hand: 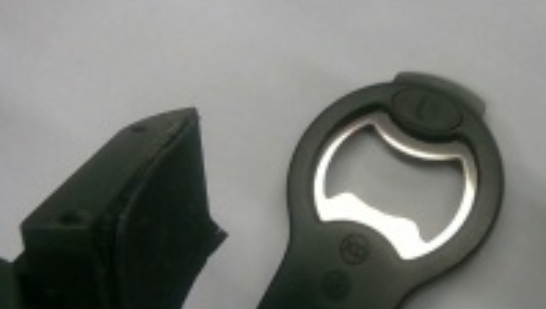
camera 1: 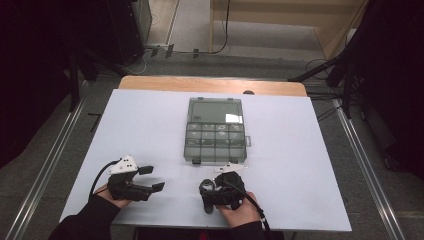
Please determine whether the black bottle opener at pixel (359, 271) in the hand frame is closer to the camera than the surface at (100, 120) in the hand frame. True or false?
true

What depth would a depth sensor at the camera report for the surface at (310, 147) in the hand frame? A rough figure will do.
135 mm

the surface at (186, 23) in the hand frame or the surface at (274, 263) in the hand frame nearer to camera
the surface at (274, 263) in the hand frame

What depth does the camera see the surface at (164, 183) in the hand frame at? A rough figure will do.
88 mm

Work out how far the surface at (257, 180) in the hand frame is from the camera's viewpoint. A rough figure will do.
143 mm

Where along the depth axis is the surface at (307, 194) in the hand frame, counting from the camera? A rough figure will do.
131 mm

